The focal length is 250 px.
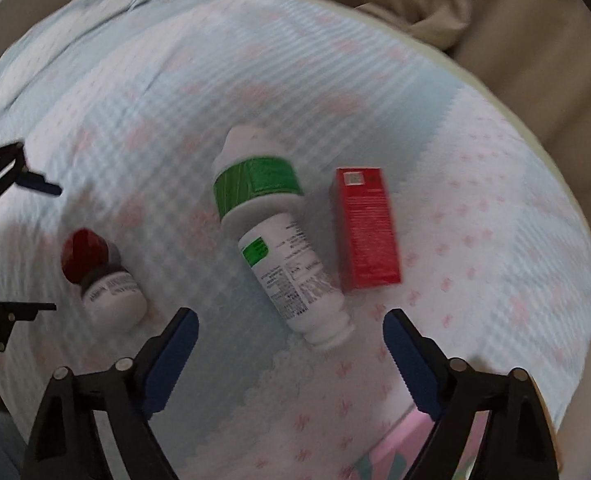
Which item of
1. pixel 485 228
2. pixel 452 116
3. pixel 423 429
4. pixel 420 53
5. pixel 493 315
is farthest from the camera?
pixel 420 53

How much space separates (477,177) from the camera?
0.792 feet

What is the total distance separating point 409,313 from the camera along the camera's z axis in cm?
19.1

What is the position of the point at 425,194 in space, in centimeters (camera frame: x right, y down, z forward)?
(13.1, -4.6, 22.7)

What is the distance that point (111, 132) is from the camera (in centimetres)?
22.5

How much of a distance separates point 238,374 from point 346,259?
0.407 ft

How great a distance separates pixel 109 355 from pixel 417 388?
0.230m

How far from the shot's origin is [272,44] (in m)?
0.286

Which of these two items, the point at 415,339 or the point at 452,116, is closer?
the point at 415,339

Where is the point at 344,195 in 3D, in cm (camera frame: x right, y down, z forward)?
(3.6, -3.3, 18.2)

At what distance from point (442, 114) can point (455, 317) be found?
25.7 centimetres

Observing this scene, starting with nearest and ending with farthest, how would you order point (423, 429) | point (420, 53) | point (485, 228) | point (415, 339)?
point (415, 339) → point (423, 429) → point (485, 228) → point (420, 53)

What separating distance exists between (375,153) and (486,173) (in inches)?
6.45

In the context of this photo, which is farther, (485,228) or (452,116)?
(452,116)

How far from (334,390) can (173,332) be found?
0.143 meters

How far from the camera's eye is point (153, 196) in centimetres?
20.5

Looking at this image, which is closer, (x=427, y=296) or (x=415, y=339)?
(x=415, y=339)

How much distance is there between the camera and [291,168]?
0.577ft

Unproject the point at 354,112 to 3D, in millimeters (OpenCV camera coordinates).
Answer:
(67, -143, 252)

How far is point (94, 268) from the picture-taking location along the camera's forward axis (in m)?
0.148

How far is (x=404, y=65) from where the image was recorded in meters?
0.294

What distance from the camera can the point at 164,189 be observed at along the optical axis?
20.9cm

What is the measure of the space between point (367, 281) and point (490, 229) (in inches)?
7.21
